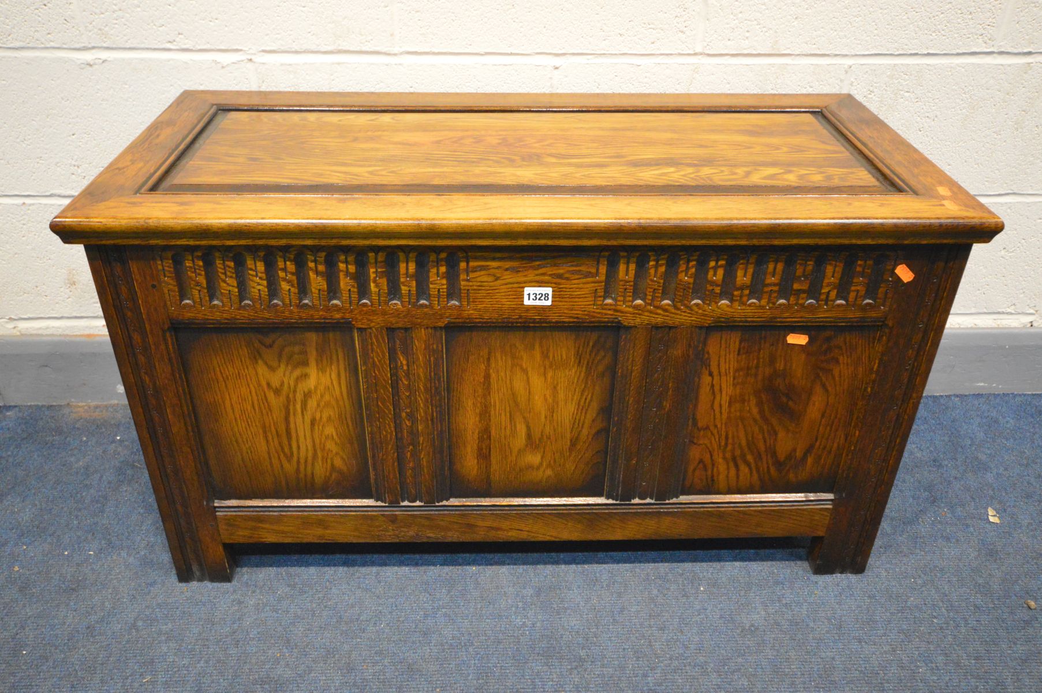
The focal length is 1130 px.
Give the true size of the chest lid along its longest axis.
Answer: 108 centimetres.
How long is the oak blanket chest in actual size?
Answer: 103 centimetres.
